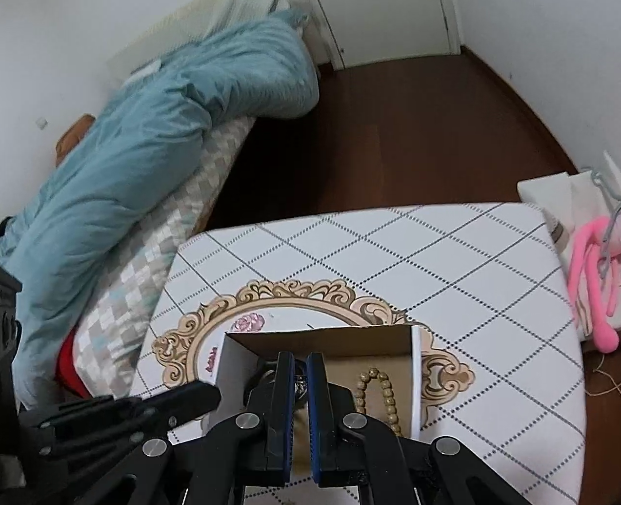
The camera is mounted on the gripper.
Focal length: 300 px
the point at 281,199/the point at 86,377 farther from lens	the point at 281,199
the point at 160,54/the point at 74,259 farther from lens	the point at 160,54
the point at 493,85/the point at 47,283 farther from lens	the point at 493,85
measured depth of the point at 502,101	1161 millimetres
